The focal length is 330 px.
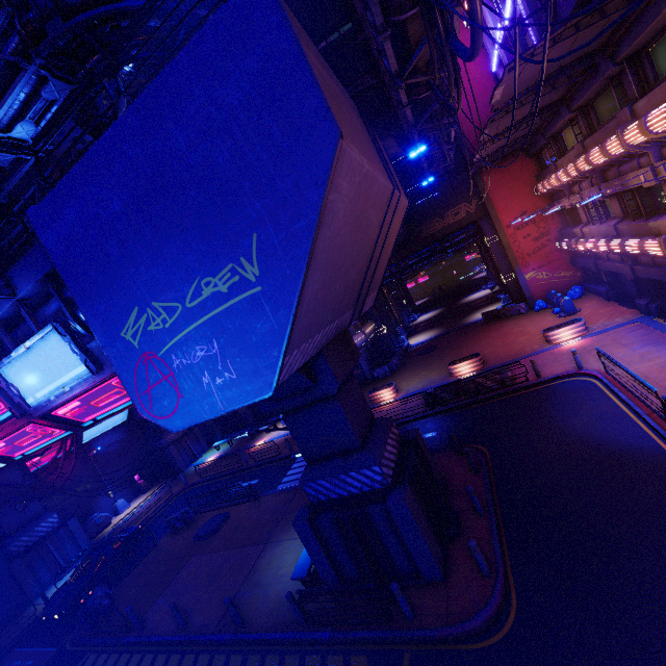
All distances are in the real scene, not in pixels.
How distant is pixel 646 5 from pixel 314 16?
11.2m

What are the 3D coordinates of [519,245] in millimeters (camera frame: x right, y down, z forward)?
(15724, -7402, 28031)

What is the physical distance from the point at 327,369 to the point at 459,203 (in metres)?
27.1

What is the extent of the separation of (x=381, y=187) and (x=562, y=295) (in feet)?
74.7

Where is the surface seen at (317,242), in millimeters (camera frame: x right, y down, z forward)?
(-281, -1677, 6203)

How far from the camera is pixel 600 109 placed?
1598cm

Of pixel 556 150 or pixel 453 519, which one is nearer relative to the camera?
pixel 453 519

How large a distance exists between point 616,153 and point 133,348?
19670mm

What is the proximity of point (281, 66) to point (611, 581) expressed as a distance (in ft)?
41.4

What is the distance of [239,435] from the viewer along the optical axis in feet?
42.3

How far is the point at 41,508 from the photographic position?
23375 mm

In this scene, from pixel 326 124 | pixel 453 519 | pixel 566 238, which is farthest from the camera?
pixel 566 238

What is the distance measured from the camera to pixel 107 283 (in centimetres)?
755

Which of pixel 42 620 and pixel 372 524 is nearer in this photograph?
pixel 372 524

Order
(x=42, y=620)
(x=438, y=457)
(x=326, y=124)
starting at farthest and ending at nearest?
(x=42, y=620) → (x=438, y=457) → (x=326, y=124)

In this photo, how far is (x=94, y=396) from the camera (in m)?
9.77

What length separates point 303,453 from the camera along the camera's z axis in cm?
1099

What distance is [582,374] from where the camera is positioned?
16.3 metres

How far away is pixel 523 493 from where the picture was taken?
11.3 m

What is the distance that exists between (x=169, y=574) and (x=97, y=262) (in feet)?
54.0

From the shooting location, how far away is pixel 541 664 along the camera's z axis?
275 inches

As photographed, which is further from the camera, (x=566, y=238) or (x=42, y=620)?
(x=566, y=238)

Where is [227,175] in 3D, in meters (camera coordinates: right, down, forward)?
(-1.89, -2.82, 5.96)
